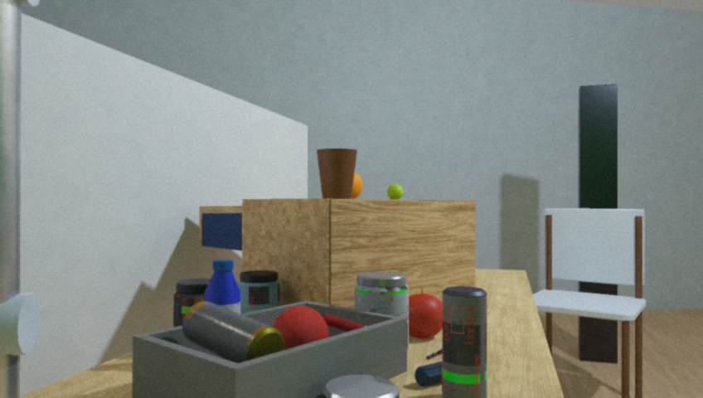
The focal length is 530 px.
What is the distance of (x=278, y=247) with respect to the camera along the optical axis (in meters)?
1.047

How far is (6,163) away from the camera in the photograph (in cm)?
49.4

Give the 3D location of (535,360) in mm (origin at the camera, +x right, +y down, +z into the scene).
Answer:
(280, 245, 801)

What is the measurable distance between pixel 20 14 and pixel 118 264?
2.207 ft

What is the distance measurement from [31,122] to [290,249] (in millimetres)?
494

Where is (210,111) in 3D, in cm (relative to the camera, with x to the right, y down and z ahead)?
(-37.9, -23.6, 142.2)

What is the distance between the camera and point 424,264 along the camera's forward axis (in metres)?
1.149

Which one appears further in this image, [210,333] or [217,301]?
[217,301]

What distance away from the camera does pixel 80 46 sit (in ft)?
3.232

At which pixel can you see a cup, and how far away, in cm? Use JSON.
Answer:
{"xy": [336, 172], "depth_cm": 108.5}

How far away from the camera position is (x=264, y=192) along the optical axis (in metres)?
1.736

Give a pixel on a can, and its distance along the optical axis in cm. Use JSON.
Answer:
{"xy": [464, 342], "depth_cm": 61.2}

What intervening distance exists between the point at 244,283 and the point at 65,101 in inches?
18.16

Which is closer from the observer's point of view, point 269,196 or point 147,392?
point 147,392

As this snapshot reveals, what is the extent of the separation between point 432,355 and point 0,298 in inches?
22.39

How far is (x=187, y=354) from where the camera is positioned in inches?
22.36

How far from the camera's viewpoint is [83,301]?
992 mm

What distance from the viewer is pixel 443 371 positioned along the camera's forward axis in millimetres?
631
